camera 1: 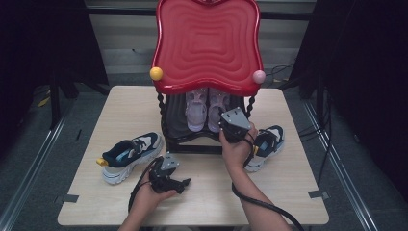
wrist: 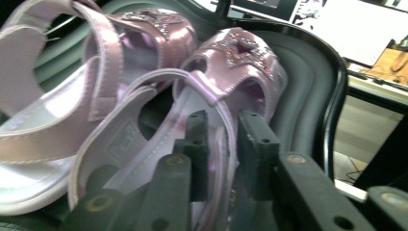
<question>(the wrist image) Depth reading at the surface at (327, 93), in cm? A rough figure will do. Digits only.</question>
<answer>18</answer>
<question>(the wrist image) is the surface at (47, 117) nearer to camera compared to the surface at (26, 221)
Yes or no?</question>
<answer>No</answer>
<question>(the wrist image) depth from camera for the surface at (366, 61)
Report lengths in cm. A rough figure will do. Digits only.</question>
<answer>129</answer>
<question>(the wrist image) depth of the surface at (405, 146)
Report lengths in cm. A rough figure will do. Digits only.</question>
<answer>84</answer>
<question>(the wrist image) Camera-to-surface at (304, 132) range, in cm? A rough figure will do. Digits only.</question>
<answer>16</answer>
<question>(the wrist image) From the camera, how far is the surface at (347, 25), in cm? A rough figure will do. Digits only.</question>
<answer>127</answer>
